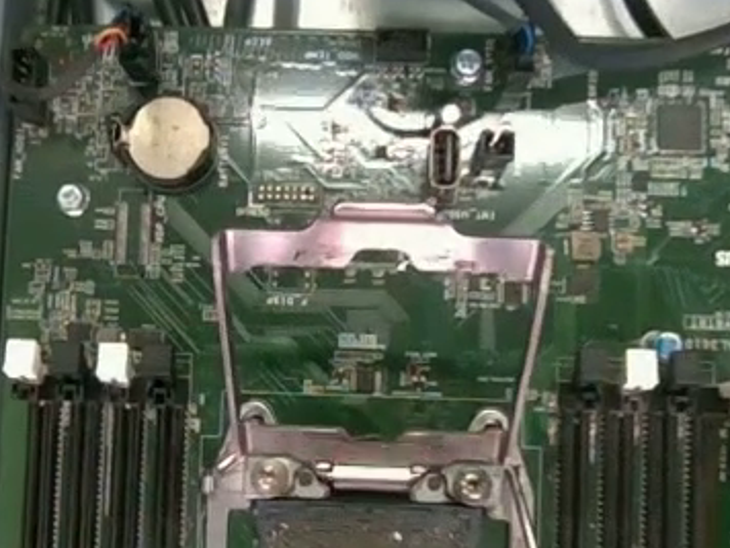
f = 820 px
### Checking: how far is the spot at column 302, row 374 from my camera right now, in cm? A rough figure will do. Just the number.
19

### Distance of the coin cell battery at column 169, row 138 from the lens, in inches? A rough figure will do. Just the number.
8

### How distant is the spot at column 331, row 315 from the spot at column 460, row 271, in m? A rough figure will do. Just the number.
0.03

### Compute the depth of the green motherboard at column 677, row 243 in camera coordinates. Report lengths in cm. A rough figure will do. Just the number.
20

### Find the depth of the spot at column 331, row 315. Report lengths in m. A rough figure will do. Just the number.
0.19

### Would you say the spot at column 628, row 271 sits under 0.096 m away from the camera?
no

